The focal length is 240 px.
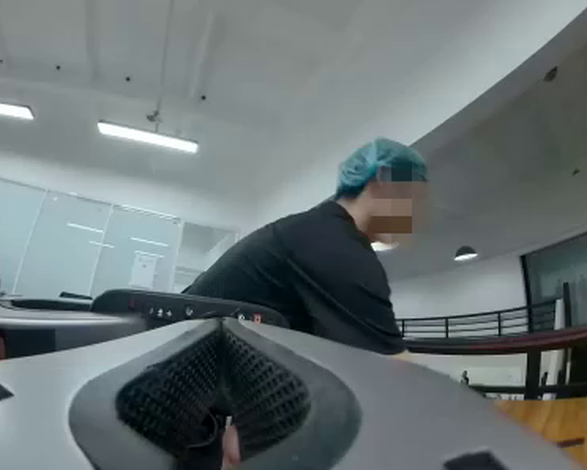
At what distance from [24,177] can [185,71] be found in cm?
353.5

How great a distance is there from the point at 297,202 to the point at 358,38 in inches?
83.38

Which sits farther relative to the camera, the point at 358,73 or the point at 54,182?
the point at 54,182

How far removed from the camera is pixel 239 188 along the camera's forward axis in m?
4.477

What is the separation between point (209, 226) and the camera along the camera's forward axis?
13.315ft

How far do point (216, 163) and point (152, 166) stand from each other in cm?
124.3

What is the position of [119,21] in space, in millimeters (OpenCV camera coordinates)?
(-1936, -2603, 1644)

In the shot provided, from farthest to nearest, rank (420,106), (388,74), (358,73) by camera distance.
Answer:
(358,73) → (388,74) → (420,106)

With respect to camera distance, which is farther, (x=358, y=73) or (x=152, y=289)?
(x=152, y=289)

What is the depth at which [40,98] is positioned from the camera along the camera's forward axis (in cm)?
211.1

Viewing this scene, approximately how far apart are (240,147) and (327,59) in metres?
2.057

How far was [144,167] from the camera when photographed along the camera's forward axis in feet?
11.756

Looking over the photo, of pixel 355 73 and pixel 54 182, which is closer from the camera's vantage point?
pixel 355 73

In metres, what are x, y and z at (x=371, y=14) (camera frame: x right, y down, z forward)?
(1.055, -2.343, 2.069)

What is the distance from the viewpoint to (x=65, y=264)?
2643 mm

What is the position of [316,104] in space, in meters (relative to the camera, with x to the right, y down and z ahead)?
(0.380, -1.708, 2.975)

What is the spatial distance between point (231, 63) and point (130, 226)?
3016mm

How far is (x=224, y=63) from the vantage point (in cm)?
258.9

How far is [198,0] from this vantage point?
67.81 inches

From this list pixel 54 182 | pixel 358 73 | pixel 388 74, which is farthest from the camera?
pixel 54 182

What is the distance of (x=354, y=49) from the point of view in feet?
7.739

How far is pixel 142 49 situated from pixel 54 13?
136.7 centimetres

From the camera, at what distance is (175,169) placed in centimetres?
389.1
